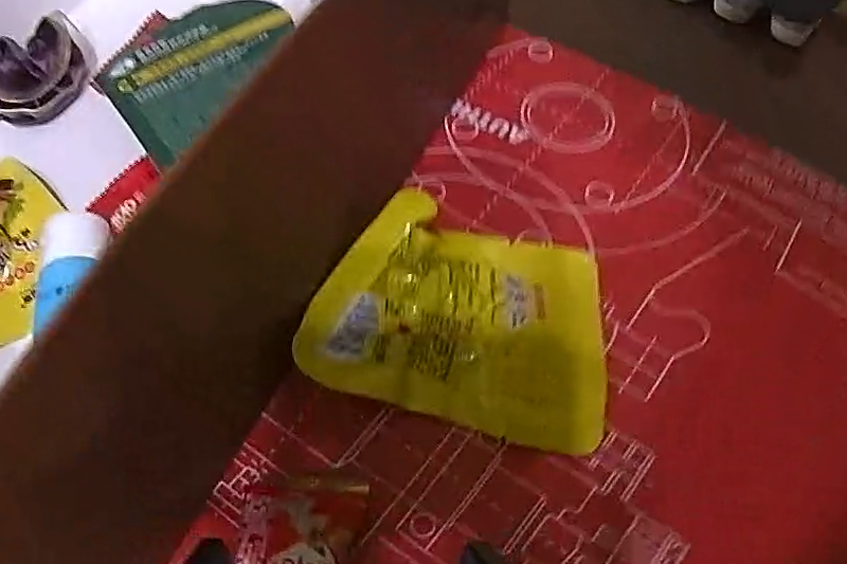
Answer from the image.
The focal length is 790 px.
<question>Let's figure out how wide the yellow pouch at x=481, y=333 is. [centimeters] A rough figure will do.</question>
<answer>That'd be about 10cm.</answer>
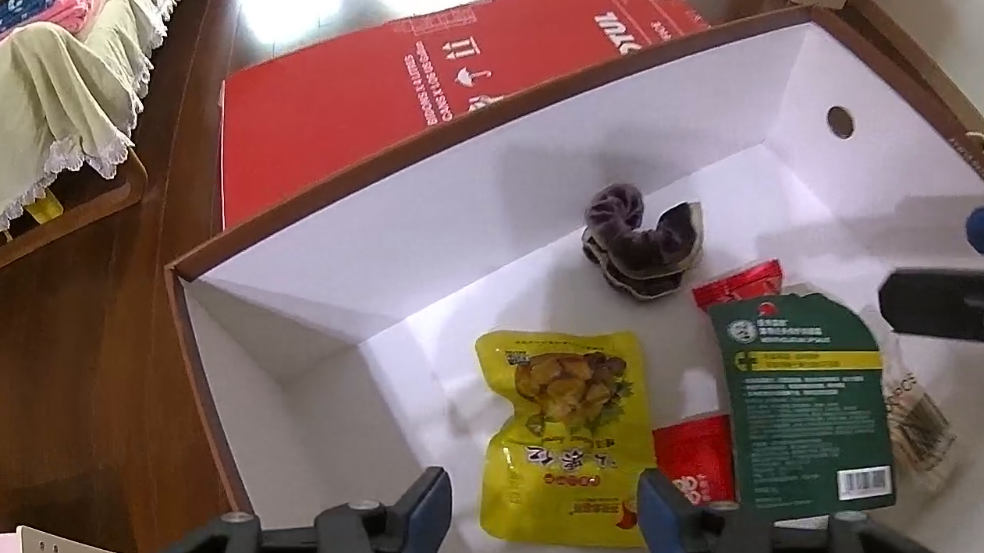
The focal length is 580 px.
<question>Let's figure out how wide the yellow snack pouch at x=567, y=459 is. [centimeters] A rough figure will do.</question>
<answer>That'd be about 7cm.</answer>
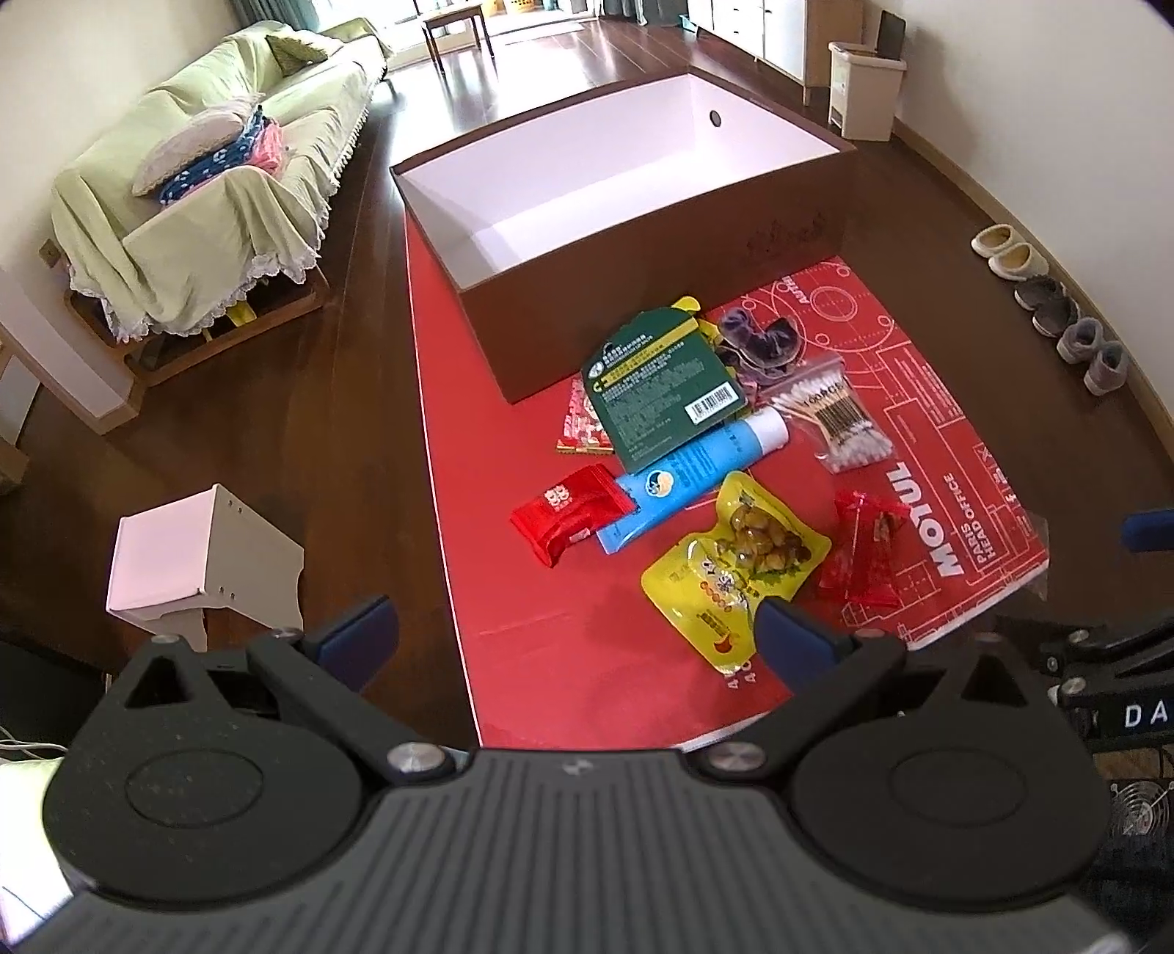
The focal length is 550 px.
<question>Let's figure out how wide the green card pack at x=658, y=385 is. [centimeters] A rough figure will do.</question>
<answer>That'd be about 9cm.</answer>
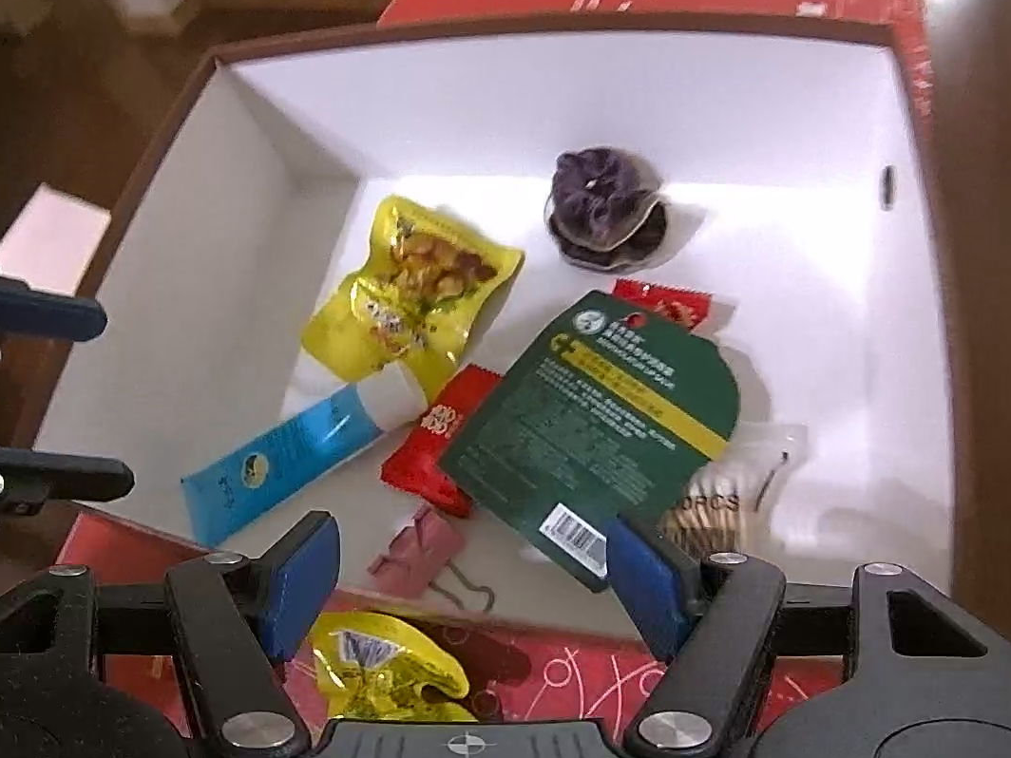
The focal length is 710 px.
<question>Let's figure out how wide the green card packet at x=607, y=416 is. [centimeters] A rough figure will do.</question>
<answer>That'd be about 11cm.</answer>
